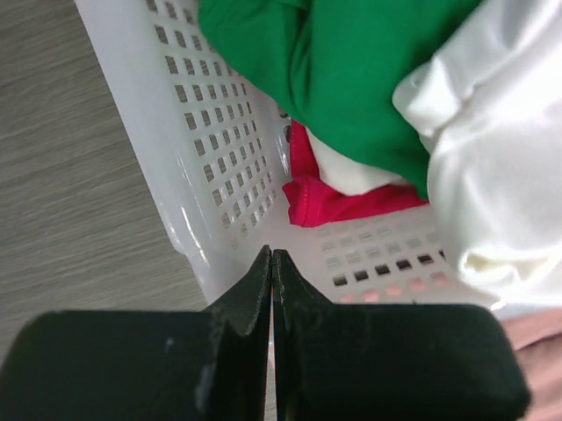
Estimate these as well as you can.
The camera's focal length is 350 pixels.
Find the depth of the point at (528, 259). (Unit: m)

Approx. 0.112m.

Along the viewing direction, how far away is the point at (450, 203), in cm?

Approx. 12.4cm.

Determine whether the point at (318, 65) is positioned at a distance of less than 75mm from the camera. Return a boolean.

False

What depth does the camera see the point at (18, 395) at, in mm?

Approx. 29mm.

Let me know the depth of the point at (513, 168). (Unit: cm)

Approx. 11.7cm.

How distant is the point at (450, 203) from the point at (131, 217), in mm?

Approx. 196mm.

